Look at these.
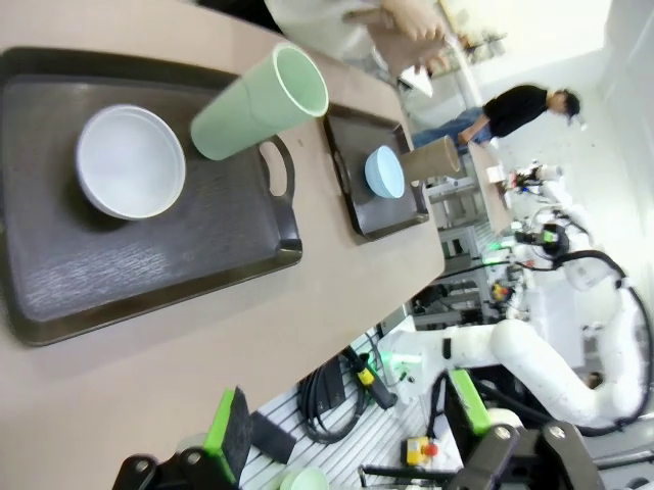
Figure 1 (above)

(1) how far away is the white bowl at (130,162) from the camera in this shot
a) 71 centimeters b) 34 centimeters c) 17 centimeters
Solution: b
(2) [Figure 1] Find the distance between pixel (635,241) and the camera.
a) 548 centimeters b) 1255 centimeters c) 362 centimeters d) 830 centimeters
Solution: c
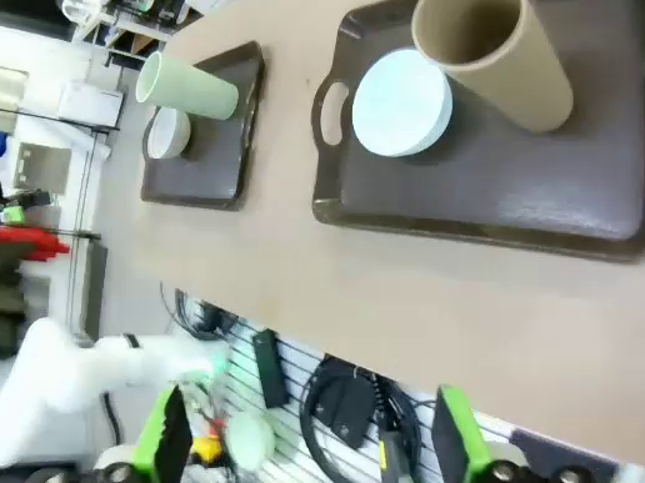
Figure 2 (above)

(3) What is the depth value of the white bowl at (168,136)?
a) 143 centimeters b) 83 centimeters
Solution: b
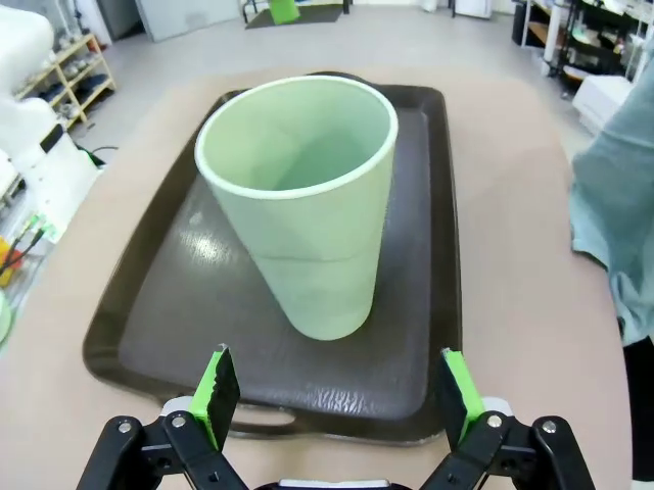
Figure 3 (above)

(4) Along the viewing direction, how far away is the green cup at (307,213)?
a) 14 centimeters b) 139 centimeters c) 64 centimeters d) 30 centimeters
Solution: a
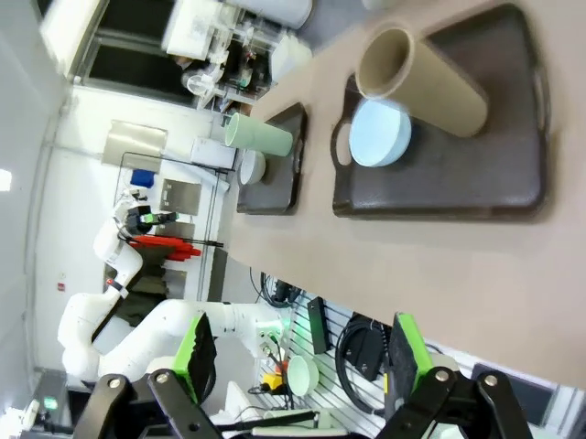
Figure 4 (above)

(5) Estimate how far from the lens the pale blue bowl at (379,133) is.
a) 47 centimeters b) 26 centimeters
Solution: a
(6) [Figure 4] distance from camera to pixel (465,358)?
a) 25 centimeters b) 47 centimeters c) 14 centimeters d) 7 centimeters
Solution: b
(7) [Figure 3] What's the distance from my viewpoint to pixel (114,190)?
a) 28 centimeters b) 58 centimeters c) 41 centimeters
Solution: c
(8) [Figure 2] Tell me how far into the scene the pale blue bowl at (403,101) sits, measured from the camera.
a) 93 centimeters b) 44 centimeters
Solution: b
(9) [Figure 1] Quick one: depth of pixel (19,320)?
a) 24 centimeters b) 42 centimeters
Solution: a
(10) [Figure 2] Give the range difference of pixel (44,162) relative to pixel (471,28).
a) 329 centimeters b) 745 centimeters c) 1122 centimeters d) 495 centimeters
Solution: a
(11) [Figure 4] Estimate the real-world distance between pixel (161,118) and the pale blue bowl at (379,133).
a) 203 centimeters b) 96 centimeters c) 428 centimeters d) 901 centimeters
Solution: c
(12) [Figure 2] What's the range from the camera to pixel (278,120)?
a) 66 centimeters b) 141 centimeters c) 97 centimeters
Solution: a
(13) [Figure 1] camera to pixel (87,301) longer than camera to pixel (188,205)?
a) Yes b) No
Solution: b
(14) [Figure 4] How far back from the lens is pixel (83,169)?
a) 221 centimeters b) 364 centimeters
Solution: b
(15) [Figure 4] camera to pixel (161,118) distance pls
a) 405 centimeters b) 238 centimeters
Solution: a
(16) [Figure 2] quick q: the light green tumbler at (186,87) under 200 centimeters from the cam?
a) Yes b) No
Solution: a
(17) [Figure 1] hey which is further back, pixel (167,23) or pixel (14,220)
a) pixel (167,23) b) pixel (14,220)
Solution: a
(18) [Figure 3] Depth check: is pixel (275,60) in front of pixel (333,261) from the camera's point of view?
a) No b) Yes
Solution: a
